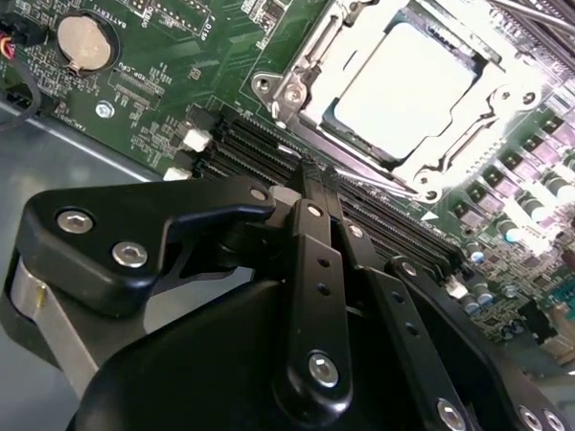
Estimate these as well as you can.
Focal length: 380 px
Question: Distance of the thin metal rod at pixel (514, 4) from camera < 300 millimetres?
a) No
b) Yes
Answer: b) Yes

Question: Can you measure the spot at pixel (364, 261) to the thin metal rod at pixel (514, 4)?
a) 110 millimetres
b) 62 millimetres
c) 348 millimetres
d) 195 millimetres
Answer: a) 110 millimetres

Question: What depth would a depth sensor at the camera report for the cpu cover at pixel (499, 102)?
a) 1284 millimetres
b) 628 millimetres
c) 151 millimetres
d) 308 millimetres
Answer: c) 151 millimetres

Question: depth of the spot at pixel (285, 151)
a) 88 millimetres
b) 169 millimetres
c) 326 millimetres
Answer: b) 169 millimetres

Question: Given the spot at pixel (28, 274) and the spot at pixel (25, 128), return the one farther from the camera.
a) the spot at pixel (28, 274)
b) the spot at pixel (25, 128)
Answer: b) the spot at pixel (25, 128)

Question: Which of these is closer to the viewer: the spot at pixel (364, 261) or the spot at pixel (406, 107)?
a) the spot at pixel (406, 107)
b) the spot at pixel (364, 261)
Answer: b) the spot at pixel (364, 261)

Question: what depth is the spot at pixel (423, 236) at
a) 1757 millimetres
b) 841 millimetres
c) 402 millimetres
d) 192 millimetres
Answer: d) 192 millimetres

